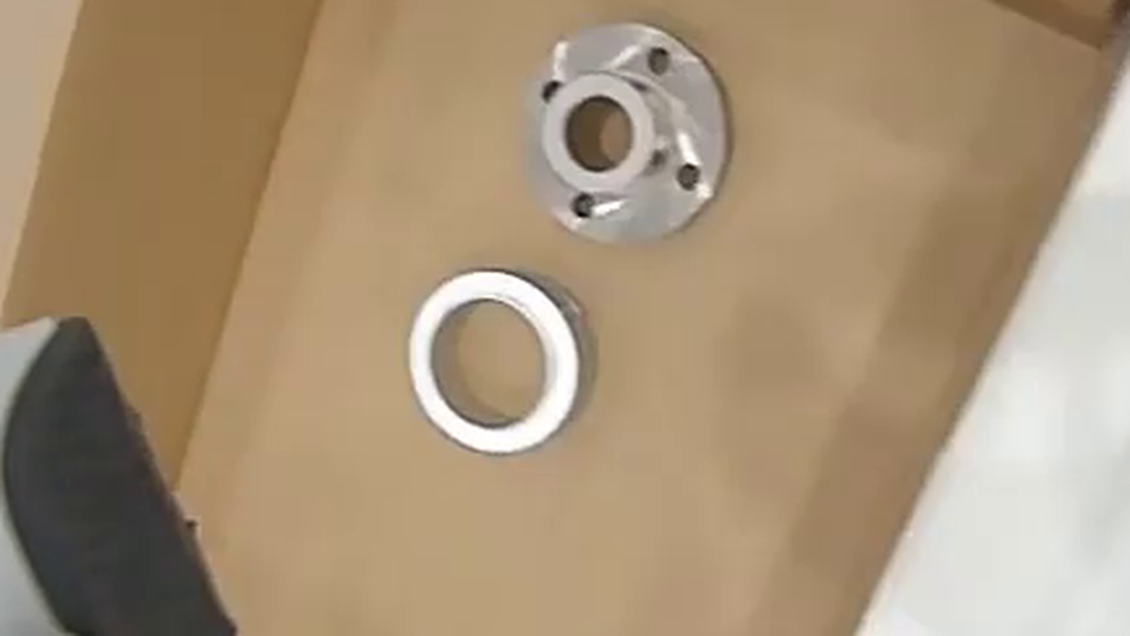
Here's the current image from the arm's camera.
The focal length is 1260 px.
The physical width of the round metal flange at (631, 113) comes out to 2.0 inches.
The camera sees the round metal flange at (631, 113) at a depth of 12.0 inches.
